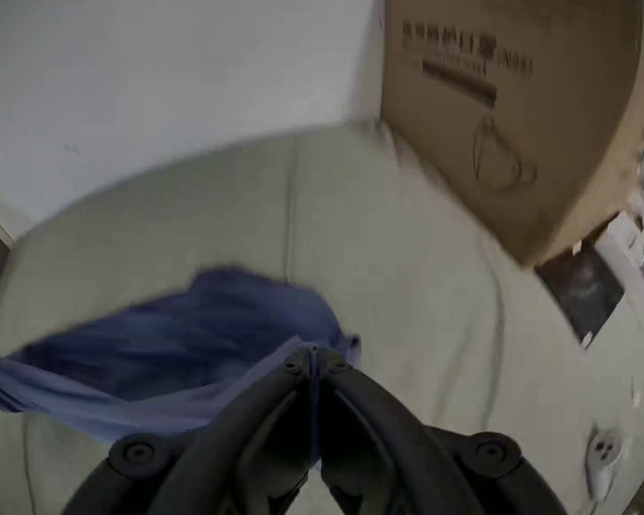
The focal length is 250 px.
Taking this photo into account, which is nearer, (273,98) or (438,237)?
(438,237)

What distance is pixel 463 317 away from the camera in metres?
0.274

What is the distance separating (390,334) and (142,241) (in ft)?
1.409

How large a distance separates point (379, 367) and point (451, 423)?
0.103m

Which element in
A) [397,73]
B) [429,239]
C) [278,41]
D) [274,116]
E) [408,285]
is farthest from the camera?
[274,116]

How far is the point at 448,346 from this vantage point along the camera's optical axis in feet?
0.833

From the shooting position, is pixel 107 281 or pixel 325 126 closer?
pixel 107 281

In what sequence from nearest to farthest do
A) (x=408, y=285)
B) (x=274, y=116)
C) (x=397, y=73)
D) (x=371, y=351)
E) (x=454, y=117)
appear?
(x=371, y=351) → (x=408, y=285) → (x=454, y=117) → (x=397, y=73) → (x=274, y=116)

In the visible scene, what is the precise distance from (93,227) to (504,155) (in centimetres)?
83.5

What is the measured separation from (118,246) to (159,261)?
0.131m

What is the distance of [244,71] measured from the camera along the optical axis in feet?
1.552

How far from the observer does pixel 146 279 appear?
1.061 ft

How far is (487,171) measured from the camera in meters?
0.355

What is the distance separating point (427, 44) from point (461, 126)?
0.199m

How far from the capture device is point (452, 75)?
0.343 metres

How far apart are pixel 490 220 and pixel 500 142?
0.137m

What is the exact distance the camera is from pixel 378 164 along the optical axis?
48.0 cm

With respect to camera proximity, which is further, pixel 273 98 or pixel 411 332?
pixel 273 98

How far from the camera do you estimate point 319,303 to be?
29.3 cm

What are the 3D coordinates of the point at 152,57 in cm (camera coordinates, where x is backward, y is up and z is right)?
(-36.0, 46.2, -38.8)

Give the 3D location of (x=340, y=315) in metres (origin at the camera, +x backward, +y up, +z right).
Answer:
(-0.285, -0.068, 0.022)

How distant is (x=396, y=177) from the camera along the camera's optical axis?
1.472 ft

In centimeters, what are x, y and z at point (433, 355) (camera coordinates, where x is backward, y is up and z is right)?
(-25.0, -11.0, 12.6)
